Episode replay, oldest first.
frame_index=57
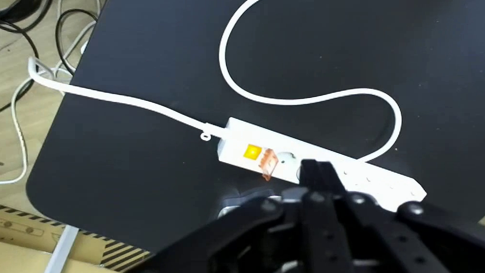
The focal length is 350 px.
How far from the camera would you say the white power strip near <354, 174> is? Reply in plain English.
Estimated at 0.504 m.
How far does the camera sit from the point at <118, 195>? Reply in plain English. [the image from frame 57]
About 0.519 m from the camera.
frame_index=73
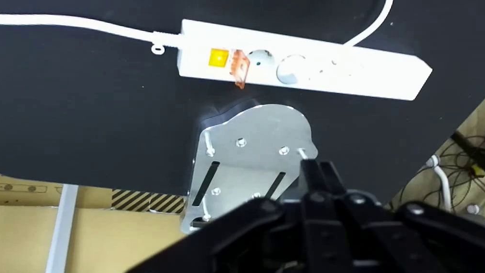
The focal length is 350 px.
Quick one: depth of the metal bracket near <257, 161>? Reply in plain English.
Its depth is about 0.523 m.
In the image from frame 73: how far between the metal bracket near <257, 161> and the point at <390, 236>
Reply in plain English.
I get 0.427 m.
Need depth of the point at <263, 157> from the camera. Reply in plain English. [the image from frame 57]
Maybe 0.468 m.
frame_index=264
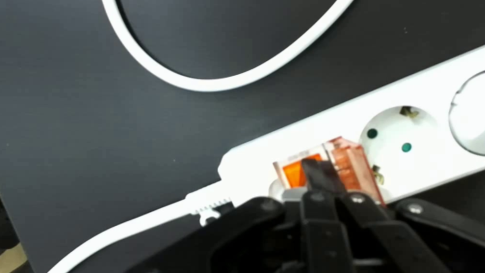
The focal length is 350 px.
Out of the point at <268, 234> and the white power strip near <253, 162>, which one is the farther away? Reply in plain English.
It's the white power strip near <253, 162>.
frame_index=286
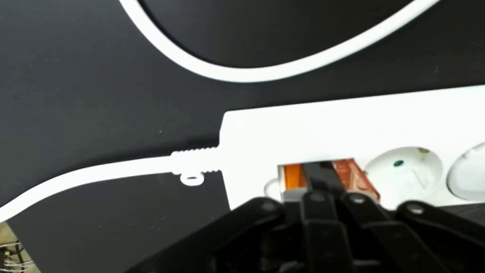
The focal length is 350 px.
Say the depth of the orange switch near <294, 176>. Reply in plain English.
Roughly 0.168 m from the viewpoint.
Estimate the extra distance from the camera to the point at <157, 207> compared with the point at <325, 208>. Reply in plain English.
The point at <157, 207> sits 0.119 m further back.
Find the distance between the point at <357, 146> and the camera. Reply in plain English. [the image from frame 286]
About 0.163 m.
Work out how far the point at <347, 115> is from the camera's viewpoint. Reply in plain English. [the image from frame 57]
0.494 m from the camera.
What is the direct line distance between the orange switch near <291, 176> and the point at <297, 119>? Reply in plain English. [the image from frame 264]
The distance is about 0.042 m.
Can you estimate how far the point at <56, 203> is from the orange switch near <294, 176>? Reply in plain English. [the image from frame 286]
It comes to 0.166 m.
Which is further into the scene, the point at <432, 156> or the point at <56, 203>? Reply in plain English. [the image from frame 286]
The more distant is the point at <56, 203>.
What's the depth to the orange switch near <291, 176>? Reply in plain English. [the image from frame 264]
Somewhere near 0.175 m.
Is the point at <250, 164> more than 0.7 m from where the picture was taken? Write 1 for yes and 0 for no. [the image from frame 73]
0
